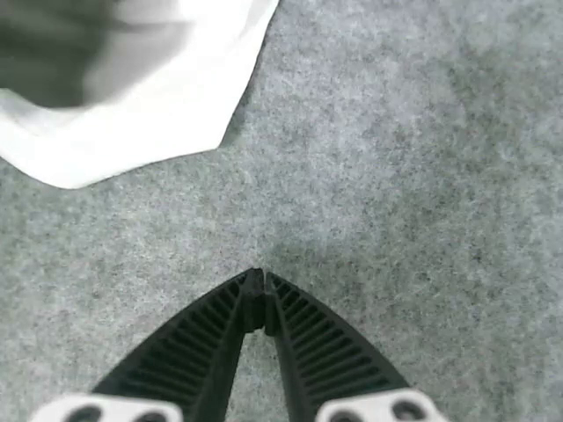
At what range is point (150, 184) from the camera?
14.9cm

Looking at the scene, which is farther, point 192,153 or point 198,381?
point 192,153

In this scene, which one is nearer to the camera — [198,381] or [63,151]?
[198,381]

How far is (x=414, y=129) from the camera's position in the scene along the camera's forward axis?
14.8cm

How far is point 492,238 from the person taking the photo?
5.66 inches

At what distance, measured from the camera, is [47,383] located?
14.5 centimetres

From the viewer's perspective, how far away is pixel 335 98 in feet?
0.491

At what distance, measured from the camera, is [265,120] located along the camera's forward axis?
0.150 m

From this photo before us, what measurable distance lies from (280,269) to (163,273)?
43 mm

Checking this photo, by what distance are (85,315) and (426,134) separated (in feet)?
0.463

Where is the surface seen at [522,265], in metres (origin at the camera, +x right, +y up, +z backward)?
(0.087, -0.021, -0.143)

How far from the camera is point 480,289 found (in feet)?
0.468

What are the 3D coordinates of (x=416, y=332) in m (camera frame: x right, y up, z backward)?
(0.049, -0.044, -0.142)

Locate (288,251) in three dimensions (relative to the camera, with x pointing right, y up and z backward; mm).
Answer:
(4, -16, -146)

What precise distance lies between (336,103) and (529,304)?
0.100 metres

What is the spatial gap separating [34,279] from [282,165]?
101 mm

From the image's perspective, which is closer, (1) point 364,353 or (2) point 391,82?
(1) point 364,353

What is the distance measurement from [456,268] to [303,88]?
86 millimetres

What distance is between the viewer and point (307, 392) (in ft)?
0.269

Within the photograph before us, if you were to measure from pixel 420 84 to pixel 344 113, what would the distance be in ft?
0.098

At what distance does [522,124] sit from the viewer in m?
0.147
